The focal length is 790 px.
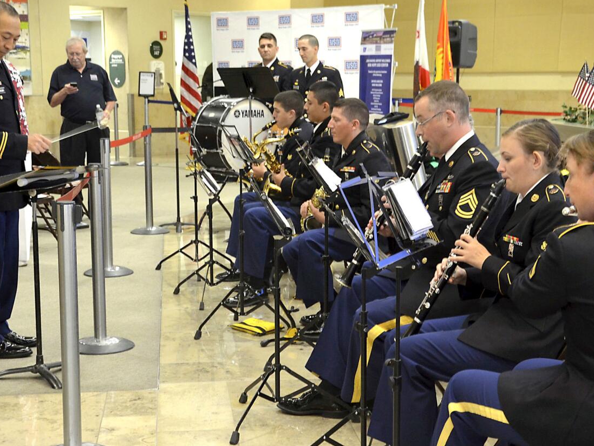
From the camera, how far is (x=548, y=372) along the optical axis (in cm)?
226

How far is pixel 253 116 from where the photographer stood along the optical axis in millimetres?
7861

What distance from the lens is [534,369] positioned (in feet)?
7.63

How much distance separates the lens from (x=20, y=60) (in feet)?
42.7

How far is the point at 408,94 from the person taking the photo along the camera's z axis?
14.4 m

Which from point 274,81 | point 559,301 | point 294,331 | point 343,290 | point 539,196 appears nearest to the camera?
point 559,301

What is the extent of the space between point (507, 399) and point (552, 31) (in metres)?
11.8

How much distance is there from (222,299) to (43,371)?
1727 millimetres

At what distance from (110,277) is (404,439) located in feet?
12.7

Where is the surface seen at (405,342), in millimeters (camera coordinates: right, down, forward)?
(401, 443, 2910)

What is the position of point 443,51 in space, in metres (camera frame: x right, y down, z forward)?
(1.53, -1.79, 8.25)

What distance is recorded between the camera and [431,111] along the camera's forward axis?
3622 mm

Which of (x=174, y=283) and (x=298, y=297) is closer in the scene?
(x=298, y=297)

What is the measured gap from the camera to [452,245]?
3312 millimetres

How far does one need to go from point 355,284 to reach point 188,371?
115 centimetres

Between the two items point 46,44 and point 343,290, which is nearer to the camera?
point 343,290

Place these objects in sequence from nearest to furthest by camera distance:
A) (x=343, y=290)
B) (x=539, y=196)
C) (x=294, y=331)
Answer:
(x=539, y=196)
(x=343, y=290)
(x=294, y=331)

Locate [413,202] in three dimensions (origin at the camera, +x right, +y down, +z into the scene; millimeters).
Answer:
(431, -74, 2921)

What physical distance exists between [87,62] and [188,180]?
3390 millimetres

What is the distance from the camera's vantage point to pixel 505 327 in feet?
9.11

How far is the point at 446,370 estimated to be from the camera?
9.16 feet

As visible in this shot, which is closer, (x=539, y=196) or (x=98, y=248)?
(x=539, y=196)

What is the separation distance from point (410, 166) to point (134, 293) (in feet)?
9.50
